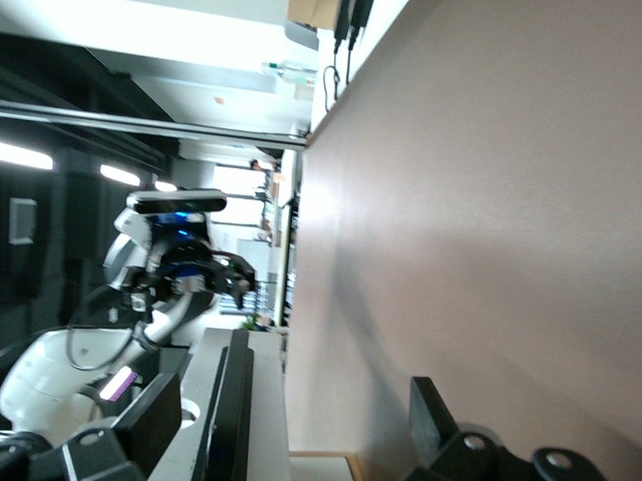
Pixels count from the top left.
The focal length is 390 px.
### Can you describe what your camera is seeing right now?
The view seems to be turned sideways, with a large plain beige-grey surface filling the right side. On the left is a white robot arm with black parts at its end, in a room with a dark ceiling and bright strip lights. Black gripper parts show along the bottom edge.

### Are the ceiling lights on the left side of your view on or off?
They are on.

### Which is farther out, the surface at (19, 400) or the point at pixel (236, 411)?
The surface at (19, 400)

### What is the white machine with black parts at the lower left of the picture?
A robot arm

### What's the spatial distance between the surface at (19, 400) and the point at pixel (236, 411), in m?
0.673 meters

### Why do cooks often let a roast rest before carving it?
Resting helps the meat hold on to its juices when it is cut.

